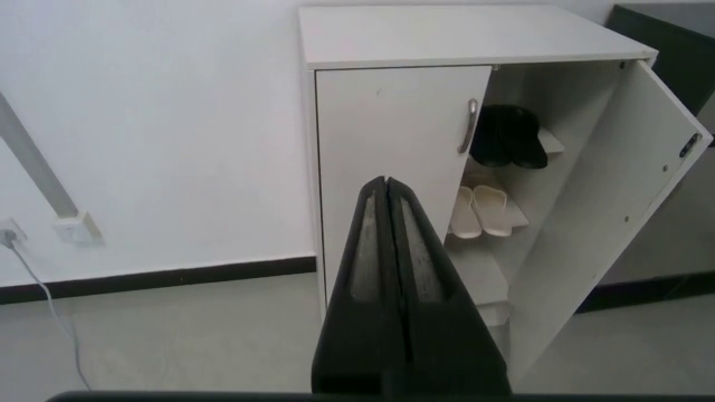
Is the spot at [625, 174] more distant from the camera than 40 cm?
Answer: Yes
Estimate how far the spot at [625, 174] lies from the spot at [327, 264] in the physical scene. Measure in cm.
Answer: The estimated distance from the spot at [625, 174] to the spot at [327, 264] is 60.5 cm.
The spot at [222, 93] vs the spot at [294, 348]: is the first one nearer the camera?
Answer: Yes
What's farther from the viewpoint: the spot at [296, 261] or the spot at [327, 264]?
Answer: Measured from the camera, the farther of the spot at [296, 261] and the spot at [327, 264] is the spot at [296, 261].
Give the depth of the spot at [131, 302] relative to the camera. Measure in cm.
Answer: The spot at [131, 302] appears at a camera distance of 119.6 cm.
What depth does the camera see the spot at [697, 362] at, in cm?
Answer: Looking through the camera, the spot at [697, 362] is about 116.5 cm away.
